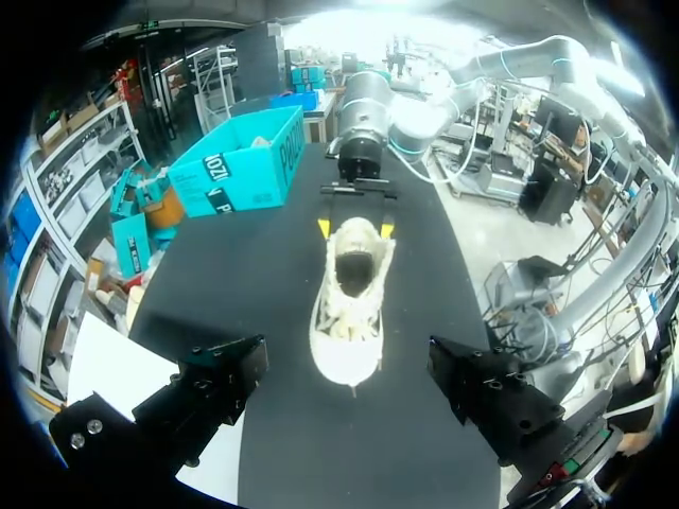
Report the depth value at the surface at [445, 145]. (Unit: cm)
237.9 cm
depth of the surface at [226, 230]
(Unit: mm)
458 mm
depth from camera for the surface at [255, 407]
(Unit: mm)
241 mm
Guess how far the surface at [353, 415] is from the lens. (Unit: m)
0.240 m
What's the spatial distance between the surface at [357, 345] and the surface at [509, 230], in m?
1.896 m
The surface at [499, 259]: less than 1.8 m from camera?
yes
